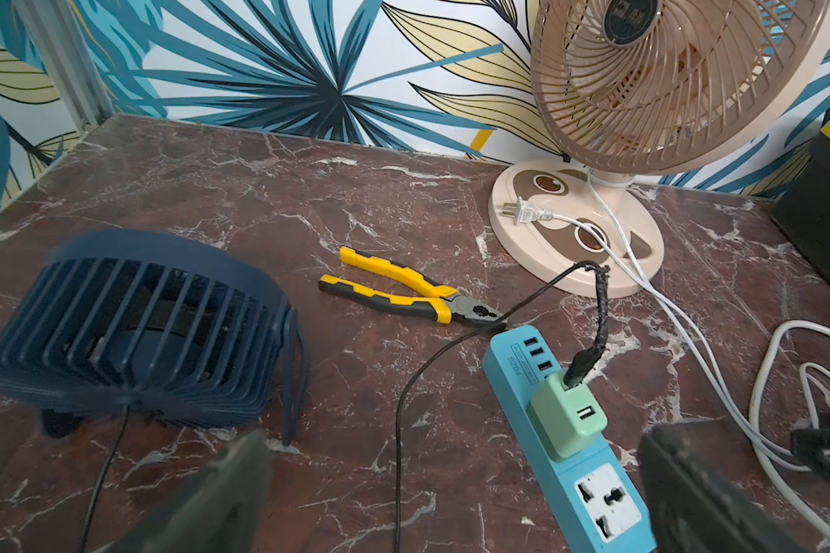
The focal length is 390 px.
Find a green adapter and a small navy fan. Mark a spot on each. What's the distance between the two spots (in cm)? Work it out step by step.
Green adapter: at (566, 412), depth ≈ 24.4 cm
Small navy fan: at (153, 326), depth ≈ 18.6 cm
Difference in the image plane ≈ 22.6 cm
Depth difference = 24.4 - 18.6 = 5.8 cm
Straight-line distance = √(difference in the image plane² + depth difference²) = √(22.6² + 5.8²) = 23.3 cm
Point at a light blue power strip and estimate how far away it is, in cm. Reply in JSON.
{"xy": [516, 376], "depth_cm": 30.5}
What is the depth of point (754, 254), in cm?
52.6
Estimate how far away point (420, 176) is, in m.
0.512
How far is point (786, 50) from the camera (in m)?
0.247
